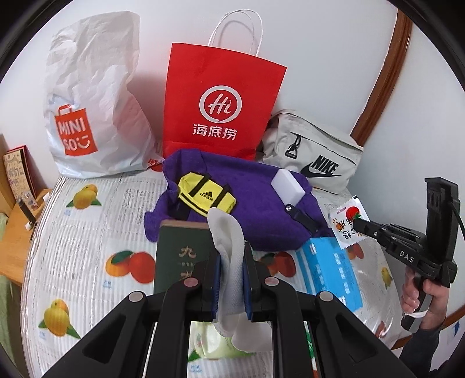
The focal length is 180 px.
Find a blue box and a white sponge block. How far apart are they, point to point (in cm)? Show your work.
Blue box: pixel (334, 273), depth ≈ 24.5 cm
White sponge block: pixel (288, 189), depth ≈ 38.8 cm
Offset in the image plane ≈ 15.5 cm
Depth offset = 38.8 − 24.5 = 14.3 cm
Distance = √(offset in the image plane² + depth offset²) = √(15.5² + 14.3²) = 21.1 cm
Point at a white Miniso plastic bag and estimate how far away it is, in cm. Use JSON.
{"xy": [93, 102], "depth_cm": 17.9}
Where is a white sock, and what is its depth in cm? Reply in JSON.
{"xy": [230, 233], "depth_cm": 11.5}
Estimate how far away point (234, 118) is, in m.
0.347
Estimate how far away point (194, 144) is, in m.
0.388
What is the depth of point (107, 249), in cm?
23.3
